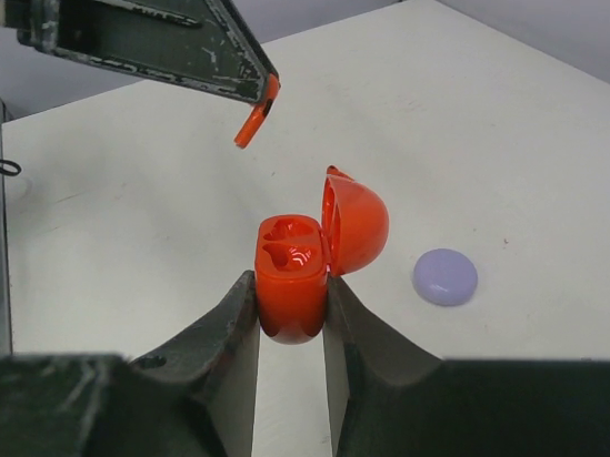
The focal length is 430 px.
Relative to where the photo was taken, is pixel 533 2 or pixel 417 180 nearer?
pixel 417 180

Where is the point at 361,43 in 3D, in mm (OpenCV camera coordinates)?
(85, -278, 650)

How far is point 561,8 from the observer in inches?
22.45

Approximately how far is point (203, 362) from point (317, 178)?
38.9 cm

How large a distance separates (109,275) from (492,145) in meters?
0.41

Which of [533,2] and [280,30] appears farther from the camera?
[280,30]

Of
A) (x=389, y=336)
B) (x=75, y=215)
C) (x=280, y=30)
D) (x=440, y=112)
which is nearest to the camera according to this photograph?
(x=389, y=336)

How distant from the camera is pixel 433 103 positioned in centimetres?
53.1

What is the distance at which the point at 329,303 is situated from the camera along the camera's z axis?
11.9 centimetres

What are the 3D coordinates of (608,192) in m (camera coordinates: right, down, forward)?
(0.289, -0.034, 0.413)

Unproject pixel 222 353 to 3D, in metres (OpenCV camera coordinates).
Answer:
(-0.015, 0.023, 0.080)

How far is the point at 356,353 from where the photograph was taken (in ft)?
0.26

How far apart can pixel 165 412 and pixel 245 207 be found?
0.39 metres

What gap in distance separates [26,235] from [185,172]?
171 millimetres

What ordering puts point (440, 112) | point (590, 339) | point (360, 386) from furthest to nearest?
1. point (440, 112)
2. point (590, 339)
3. point (360, 386)

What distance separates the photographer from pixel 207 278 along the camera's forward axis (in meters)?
0.38

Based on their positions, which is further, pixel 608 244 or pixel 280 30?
pixel 280 30

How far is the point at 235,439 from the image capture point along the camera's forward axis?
81 mm

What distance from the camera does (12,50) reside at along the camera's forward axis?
1.970 feet

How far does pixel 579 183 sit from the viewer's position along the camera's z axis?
424 mm

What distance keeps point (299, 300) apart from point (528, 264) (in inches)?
12.35

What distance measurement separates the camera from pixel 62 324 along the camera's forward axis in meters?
0.35

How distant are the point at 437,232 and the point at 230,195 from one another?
20.6 cm
